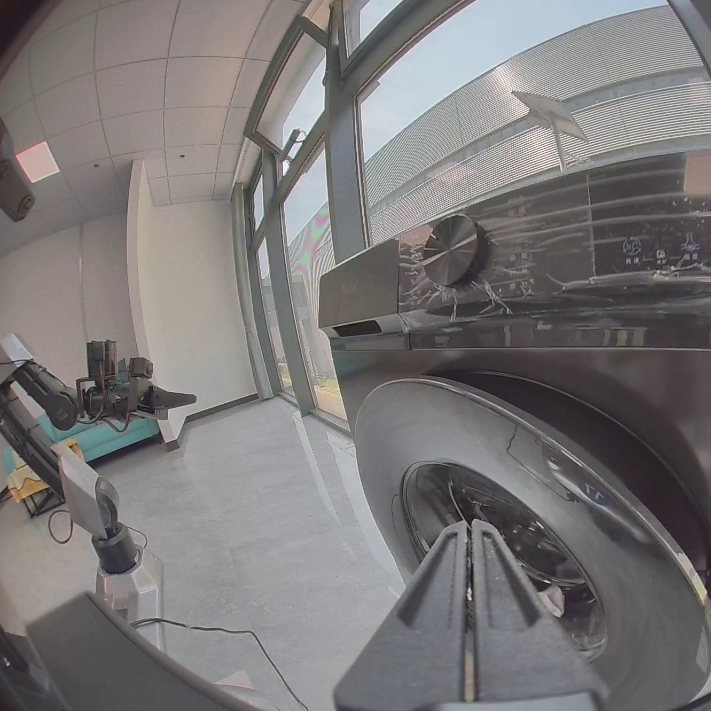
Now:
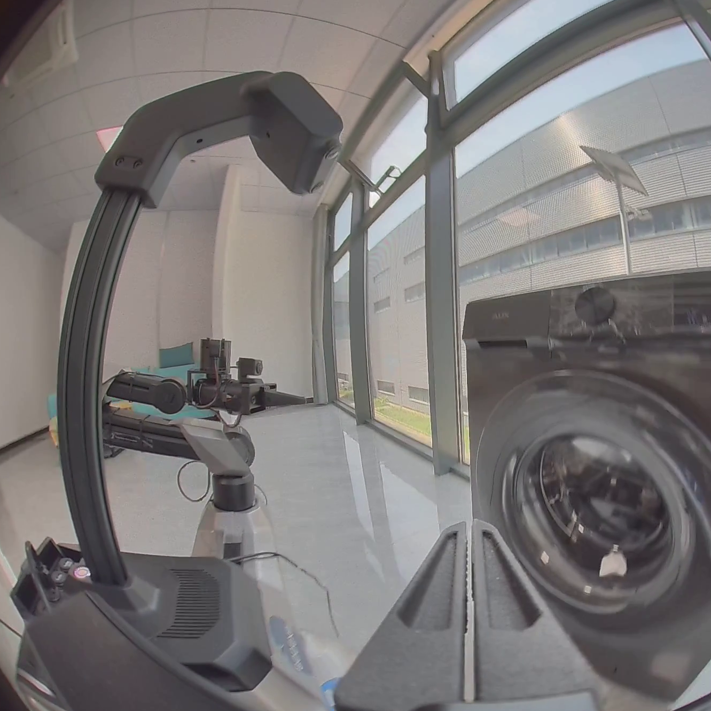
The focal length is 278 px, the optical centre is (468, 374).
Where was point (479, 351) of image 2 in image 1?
[341, 343]
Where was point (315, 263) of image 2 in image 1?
[237, 248]
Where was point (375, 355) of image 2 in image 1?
[307, 340]
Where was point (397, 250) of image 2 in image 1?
[311, 221]
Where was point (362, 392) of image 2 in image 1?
[301, 381]
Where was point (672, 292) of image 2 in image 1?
[590, 206]
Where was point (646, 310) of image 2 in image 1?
[542, 248]
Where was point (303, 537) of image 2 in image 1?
[245, 558]
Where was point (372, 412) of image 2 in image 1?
[315, 401]
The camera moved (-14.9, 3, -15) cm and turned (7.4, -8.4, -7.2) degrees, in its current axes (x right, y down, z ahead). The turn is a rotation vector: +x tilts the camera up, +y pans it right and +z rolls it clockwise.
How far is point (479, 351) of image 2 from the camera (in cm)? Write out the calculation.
In image 1: (341, 343)
Lens distortion: too large to triangulate
Depth by eye ≈ 56.3 cm
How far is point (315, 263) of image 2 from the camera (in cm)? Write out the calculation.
In image 1: (237, 248)
Lens distortion: too large to triangulate
Depth by eye ≈ 348.7 cm
